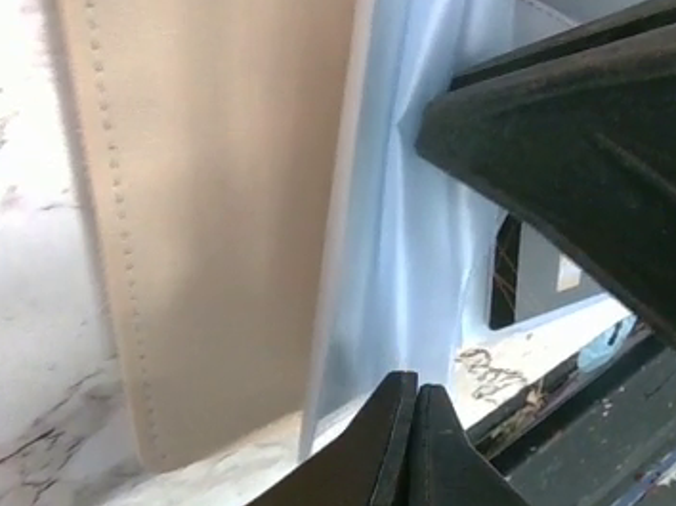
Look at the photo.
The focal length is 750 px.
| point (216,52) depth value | 131 mm |
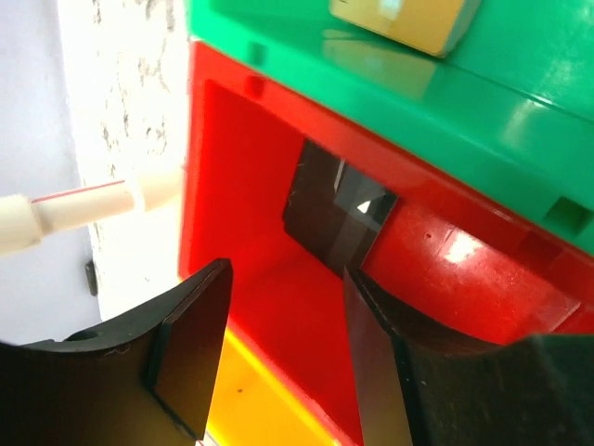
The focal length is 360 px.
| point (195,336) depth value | 104 mm |
